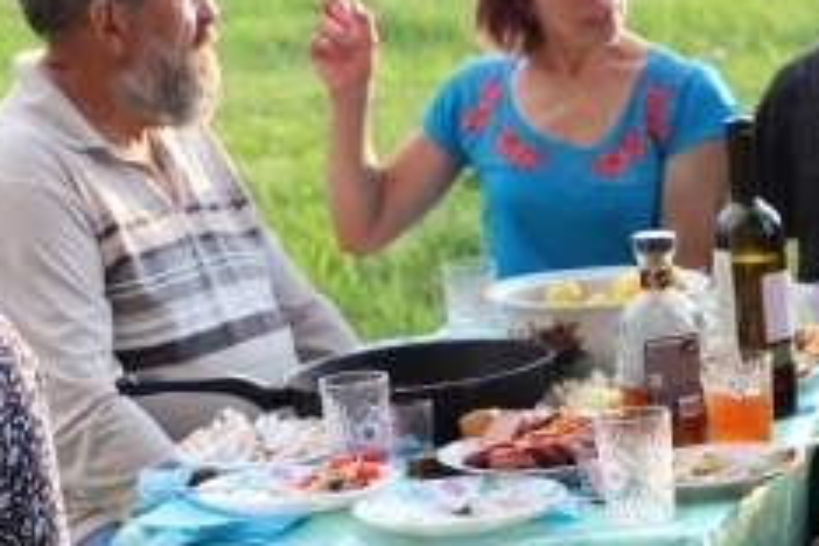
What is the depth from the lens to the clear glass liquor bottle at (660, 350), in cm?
330.3
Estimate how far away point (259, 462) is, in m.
3.344
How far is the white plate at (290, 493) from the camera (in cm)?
312.3
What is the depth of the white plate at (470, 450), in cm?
315.3
